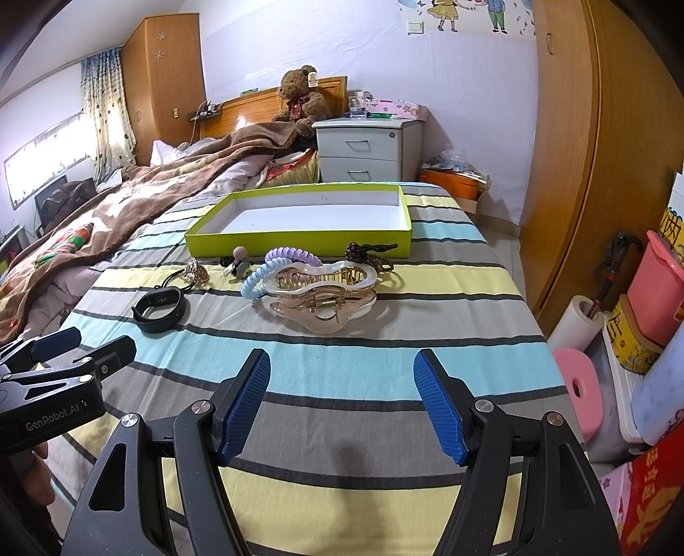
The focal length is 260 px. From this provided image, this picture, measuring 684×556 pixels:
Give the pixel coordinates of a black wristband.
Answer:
[159, 309]

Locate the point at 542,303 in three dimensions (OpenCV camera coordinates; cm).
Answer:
(64.4, 5.2, 65.5)

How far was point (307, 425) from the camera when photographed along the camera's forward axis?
0.477 feet

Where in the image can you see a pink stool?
(577,385)

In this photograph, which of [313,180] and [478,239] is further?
[313,180]

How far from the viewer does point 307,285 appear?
0.657 feet

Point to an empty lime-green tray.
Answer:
(299, 242)

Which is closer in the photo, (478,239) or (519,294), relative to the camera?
(519,294)

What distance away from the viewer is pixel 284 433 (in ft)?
0.464

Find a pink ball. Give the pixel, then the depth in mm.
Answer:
(240,252), 257 mm

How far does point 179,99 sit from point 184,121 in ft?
0.746

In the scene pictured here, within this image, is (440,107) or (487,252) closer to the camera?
(487,252)

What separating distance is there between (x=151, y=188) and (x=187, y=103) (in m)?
1.343

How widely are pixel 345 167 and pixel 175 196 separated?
712 mm

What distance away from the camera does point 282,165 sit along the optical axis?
1045 millimetres

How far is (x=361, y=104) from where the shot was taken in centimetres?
111.3

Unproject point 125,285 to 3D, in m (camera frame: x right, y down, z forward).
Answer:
(-0.298, -0.002, 0.275)

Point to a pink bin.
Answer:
(654,291)

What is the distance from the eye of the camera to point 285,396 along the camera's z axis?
0.162 meters

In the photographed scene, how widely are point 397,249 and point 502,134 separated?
1.307 meters

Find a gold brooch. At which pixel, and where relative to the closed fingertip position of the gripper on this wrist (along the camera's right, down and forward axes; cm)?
(195, 270), offset (-16.1, -5.5, 13.0)

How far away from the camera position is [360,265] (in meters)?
0.214

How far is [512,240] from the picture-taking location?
4.028 ft
